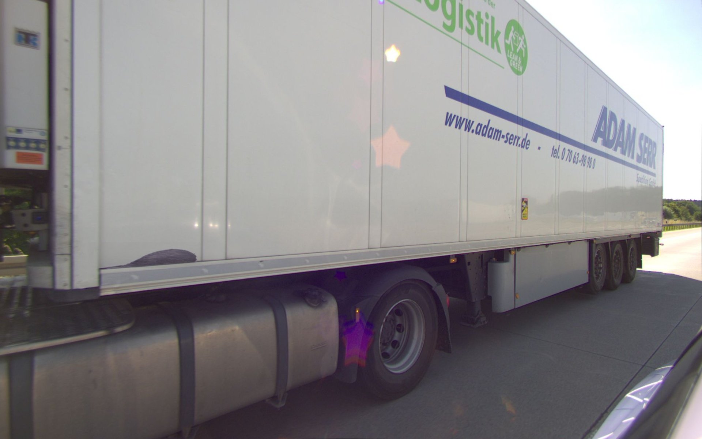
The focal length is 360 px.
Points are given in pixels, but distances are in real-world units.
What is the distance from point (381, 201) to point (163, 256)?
5.19ft

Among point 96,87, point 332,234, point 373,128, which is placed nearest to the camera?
point 96,87

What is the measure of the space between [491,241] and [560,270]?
2215 millimetres

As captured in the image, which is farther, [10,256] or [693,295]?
[693,295]

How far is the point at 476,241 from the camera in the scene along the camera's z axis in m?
3.52

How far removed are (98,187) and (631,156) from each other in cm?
933

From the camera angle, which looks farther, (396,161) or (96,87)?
(396,161)

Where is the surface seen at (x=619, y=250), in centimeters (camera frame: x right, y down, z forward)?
(559, 70, 743)

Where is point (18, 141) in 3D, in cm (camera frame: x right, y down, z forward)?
(-131, -28, 145)

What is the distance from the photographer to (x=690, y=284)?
8.03 meters

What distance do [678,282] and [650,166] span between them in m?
2.69

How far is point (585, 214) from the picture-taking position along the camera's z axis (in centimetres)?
578

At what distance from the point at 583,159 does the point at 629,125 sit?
3081 mm

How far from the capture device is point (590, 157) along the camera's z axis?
5936 millimetres

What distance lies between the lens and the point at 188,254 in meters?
1.85

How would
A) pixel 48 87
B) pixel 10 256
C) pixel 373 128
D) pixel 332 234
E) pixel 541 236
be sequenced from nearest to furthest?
pixel 10 256 → pixel 48 87 → pixel 332 234 → pixel 373 128 → pixel 541 236

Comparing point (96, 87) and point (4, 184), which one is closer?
point (4, 184)

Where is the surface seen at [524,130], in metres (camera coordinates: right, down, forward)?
(2.13, -0.98, 4.33)

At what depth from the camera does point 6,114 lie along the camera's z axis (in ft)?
4.66

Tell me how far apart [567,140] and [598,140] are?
1.59 meters

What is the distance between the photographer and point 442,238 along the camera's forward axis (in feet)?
10.7

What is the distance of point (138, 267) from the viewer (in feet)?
6.52

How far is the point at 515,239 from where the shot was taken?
4.22 m
